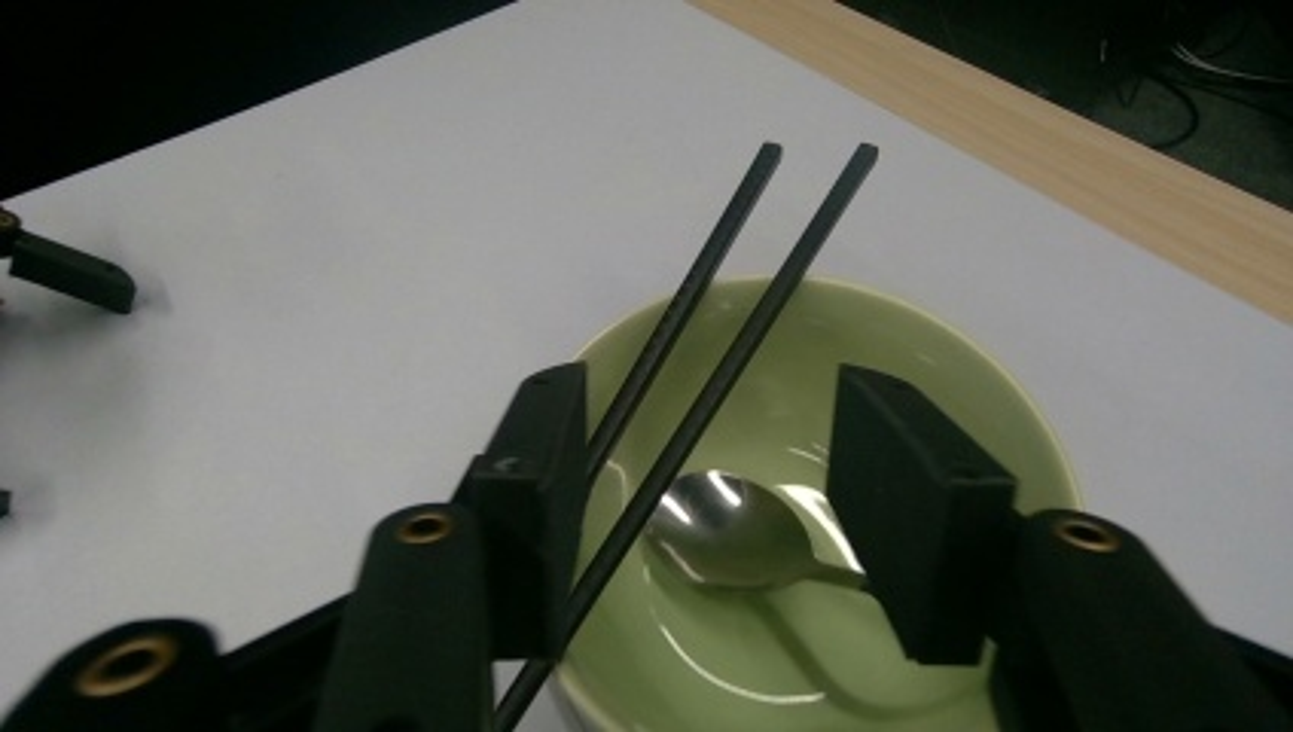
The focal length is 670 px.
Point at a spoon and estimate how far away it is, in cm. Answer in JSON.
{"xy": [724, 532], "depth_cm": 18.5}
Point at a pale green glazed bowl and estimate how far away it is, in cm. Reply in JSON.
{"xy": [687, 660], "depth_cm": 17.8}
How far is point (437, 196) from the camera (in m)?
0.318
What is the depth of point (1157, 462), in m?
0.215
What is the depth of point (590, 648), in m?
0.151
